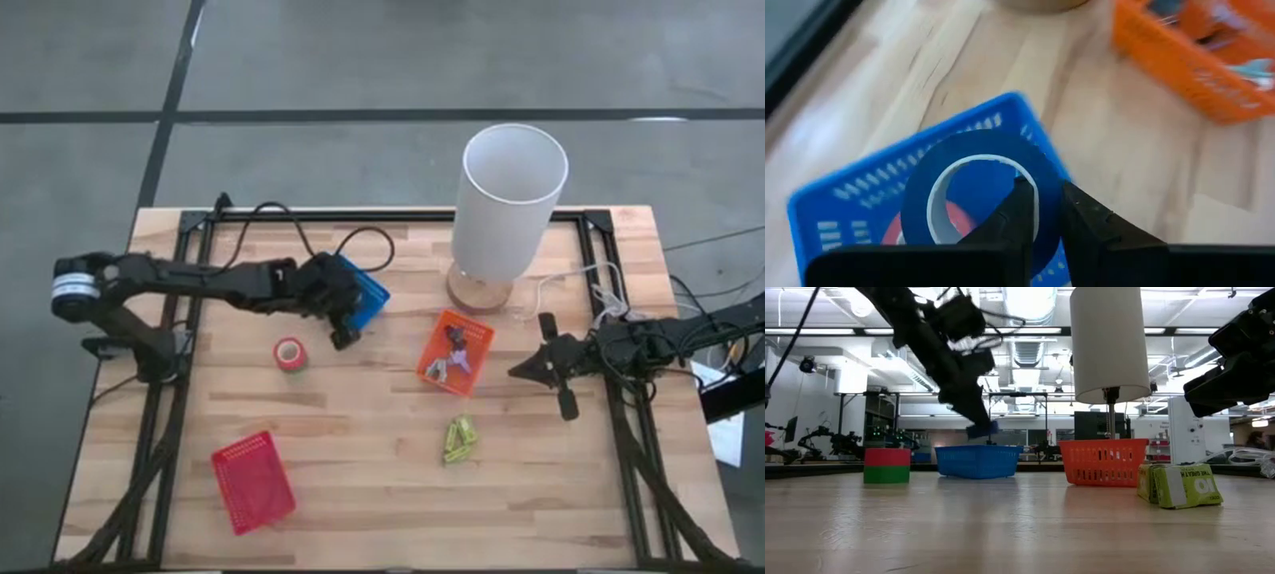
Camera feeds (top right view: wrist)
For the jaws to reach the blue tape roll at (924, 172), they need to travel 5.0 centimetres left, 0.9 centimetres up and 0.0 centimetres back.
